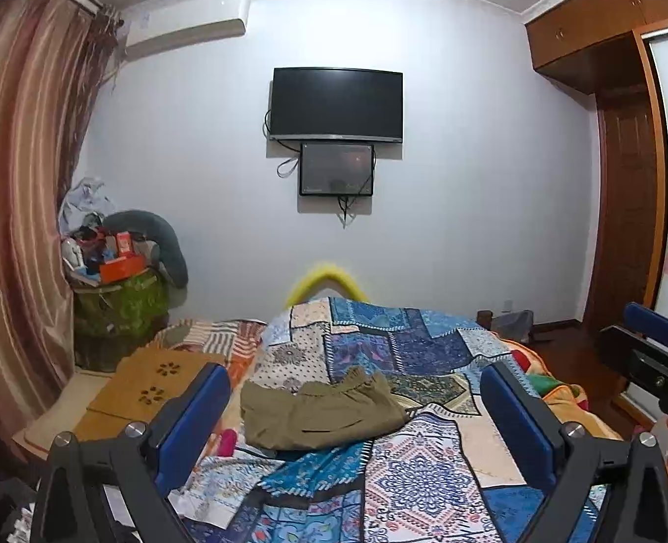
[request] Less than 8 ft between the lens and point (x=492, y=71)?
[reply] yes
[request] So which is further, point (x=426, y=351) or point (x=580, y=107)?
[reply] point (x=580, y=107)
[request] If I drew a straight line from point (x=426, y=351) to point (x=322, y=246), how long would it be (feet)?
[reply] 3.3 ft
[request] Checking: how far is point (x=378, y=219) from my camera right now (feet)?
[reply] 5.6 ft
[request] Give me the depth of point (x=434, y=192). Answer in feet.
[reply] 5.5 ft
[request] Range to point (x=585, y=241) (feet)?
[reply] 6.0 ft
